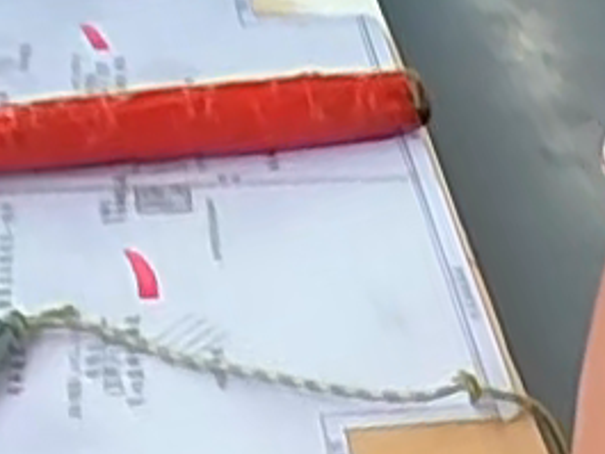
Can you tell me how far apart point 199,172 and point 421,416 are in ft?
0.479

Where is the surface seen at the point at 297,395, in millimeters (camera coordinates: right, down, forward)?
(-1, 50, 416)

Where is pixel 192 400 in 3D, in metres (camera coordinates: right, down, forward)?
(-0.032, 0.051, 0.419)

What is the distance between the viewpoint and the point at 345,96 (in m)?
0.528

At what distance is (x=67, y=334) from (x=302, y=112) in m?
0.141

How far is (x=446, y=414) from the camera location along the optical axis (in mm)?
414

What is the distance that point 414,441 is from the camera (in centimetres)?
41.0

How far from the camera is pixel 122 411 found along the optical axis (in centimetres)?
41.5

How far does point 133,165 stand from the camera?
1.682 feet

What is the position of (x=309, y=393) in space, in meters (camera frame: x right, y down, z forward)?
(0.002, 0.049, 0.417)

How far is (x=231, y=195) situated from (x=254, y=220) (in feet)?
0.048

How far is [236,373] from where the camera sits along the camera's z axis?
42.5 cm

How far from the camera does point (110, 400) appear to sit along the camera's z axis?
0.418 metres

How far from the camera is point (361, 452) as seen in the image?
0.404 metres

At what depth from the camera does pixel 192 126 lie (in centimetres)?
52.2
